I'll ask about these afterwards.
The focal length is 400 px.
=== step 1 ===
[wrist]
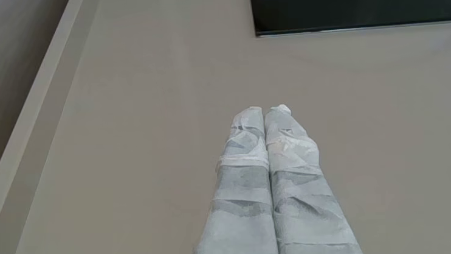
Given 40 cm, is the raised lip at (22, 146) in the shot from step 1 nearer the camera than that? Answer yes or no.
yes
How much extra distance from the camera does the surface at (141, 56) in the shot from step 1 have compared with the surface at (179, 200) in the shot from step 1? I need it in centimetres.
Just about 10.9 cm.
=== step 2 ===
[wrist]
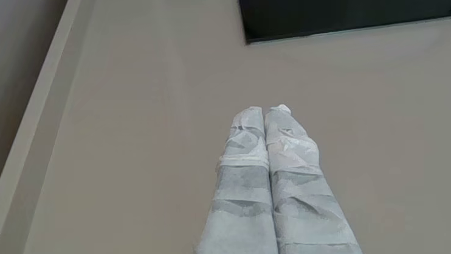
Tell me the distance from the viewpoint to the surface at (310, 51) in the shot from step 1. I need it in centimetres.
It's 37.3 cm away.
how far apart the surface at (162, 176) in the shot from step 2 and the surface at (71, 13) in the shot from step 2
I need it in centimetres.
Somewhere around 23.0 cm.
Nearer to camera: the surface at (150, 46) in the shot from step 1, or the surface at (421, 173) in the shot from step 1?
The surface at (421, 173) in the shot from step 1 is closer to the camera.
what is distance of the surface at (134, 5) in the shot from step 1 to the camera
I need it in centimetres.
Roughly 44.6 cm from the viewpoint.
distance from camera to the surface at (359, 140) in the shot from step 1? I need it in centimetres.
Roughly 30.1 cm from the viewpoint.
